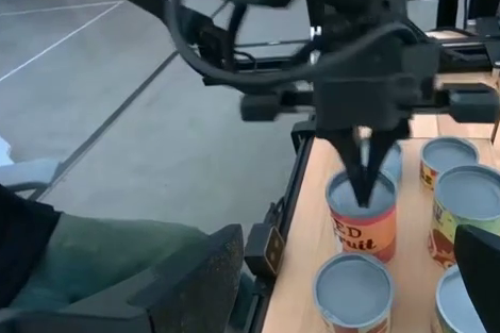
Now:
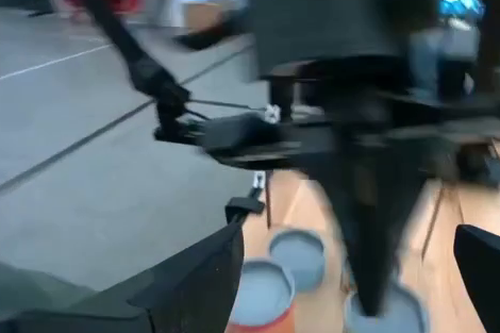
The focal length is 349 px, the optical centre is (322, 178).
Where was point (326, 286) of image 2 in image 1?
[406, 185]
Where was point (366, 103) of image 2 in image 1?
moved
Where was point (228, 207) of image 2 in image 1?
[294, 133]
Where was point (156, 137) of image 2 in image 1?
[205, 83]
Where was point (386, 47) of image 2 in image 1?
moved
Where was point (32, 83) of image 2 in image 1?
[56, 62]
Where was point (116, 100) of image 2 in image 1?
[137, 63]
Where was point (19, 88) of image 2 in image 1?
[47, 69]
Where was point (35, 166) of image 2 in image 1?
[87, 140]
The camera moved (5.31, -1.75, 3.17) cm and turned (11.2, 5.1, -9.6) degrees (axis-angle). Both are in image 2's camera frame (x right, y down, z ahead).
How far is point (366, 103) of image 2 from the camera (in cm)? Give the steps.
Match in image 1: it moved, so can't triangulate
Depth ≈ 14.6 cm
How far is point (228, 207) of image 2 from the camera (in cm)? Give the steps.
Match in image 1: (294, 133)
Lens distortion: small
Corrected for the turn = (294, 133) rotated by (-11.2, -5.1, 9.6) degrees = (265, 194)
Disparity in x = 265 - 228 = 37 px
Pixels from centre = 265 - 322 = -57 px
Depth = (focal length * move right - pixels from centre * move ahead) / disparity = (349 * 5.31 - (-57) * 3.17) / 37 = (1853.19 - (-180.69)) / 37 = 2033.88 / 37 = 55.0 cm
